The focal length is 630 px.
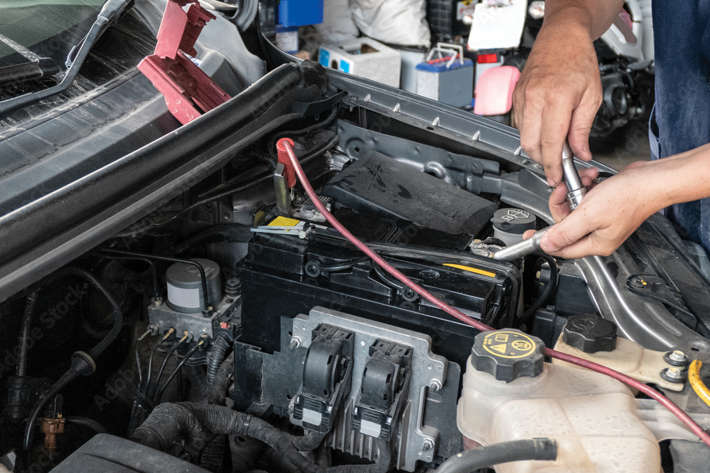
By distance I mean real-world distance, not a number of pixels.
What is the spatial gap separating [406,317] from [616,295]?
373 mm

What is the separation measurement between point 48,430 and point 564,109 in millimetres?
1048

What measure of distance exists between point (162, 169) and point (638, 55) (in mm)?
3919

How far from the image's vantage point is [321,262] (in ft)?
3.70

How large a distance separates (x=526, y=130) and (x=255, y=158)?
650 mm

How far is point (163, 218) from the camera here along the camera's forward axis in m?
1.24

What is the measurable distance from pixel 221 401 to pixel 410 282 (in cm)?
49

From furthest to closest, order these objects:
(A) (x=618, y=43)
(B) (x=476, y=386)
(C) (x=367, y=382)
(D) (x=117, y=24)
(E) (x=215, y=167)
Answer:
1. (A) (x=618, y=43)
2. (D) (x=117, y=24)
3. (E) (x=215, y=167)
4. (C) (x=367, y=382)
5. (B) (x=476, y=386)

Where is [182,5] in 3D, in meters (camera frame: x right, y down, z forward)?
(-0.40, -0.53, 1.44)

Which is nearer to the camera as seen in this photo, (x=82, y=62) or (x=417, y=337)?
(x=417, y=337)

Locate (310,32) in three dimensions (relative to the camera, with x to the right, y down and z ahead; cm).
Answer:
(-33, -150, 463)

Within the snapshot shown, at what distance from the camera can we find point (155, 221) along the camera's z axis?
1.21m

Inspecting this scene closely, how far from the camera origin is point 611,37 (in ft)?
13.3

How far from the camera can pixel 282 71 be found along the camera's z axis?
1.50m

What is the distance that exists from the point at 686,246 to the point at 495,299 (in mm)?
539

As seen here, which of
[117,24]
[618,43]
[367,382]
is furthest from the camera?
[618,43]

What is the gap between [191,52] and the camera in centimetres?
138

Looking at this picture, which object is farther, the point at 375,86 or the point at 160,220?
the point at 375,86

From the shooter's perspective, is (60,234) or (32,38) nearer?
(60,234)

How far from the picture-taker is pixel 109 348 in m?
1.38

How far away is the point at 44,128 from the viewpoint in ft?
3.64

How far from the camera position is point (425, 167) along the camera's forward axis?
5.11 ft

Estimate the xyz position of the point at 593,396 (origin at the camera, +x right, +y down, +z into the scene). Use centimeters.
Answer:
(31, 21, 82)
